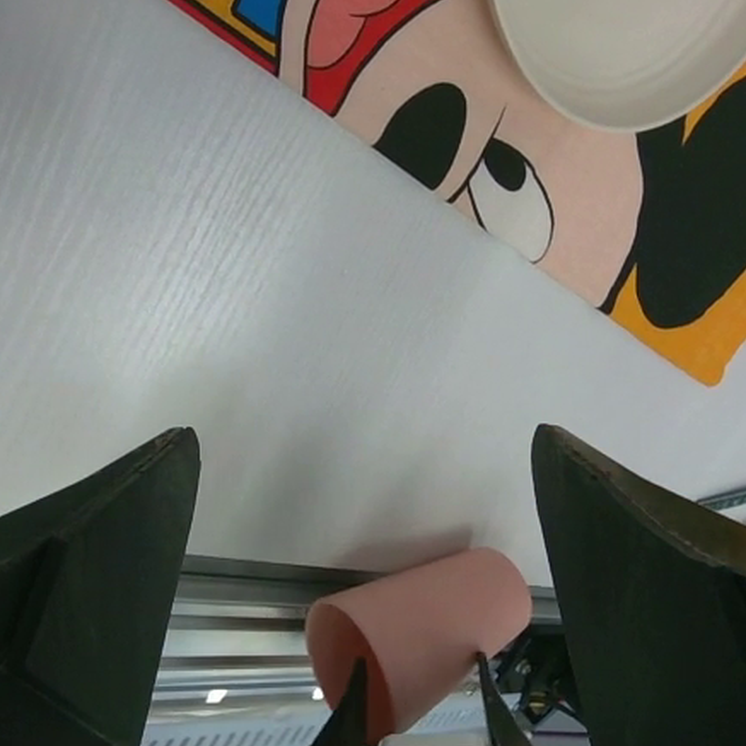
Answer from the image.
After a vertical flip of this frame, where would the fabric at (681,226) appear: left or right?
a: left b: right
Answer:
b
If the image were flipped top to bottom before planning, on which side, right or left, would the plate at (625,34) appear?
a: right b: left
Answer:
a
